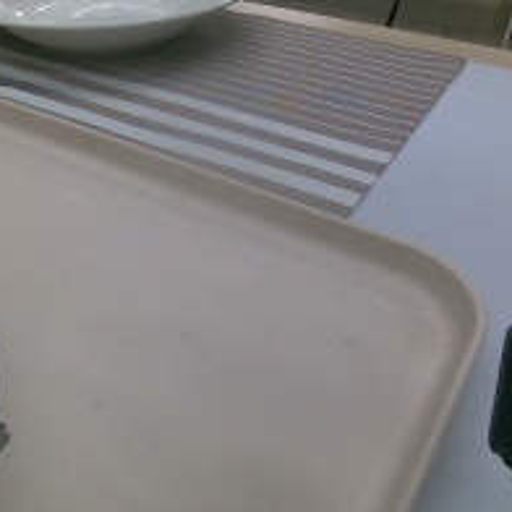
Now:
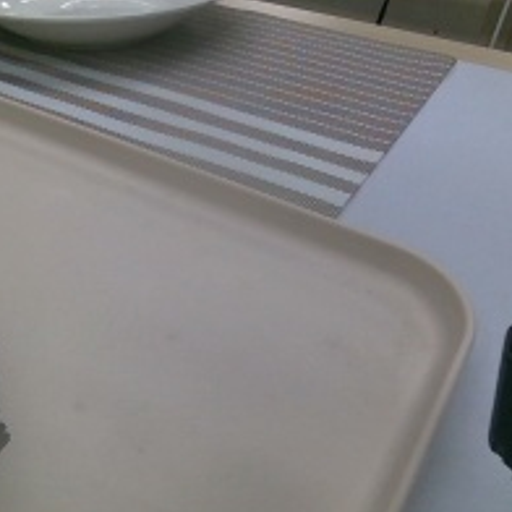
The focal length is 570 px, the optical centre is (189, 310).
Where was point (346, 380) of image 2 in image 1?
[357, 376]
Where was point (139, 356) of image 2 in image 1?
[154, 355]
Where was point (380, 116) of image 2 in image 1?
[388, 117]
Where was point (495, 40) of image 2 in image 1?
[506, 40]
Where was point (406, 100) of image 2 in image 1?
[416, 101]
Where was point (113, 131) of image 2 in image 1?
[126, 136]
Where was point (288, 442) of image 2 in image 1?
[301, 438]
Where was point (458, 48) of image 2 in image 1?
[467, 49]
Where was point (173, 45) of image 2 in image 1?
[184, 51]
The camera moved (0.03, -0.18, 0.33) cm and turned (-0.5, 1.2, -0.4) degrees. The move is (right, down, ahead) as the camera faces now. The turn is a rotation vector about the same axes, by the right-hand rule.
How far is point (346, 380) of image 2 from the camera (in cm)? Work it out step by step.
In image 1: (357, 376)
Lens distortion: small
Corrected for the turn = (357, 376) rotated by (0.5, -1.2, 0.4) degrees = (344, 372)
Parallax in y = 372 - 380 = -8 px, too small to triangulate
Estimated depth ~ 17.1 cm
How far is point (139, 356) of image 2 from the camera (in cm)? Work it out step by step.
In image 1: (154, 355)
Lens distortion: small
Corrected for the turn = (154, 355) rotated by (0.5, -1.2, 0.4) degrees = (142, 350)
Parallax in y = 350 - 356 = -6 px, too small to triangulate
Estimated depth ~ 17.7 cm
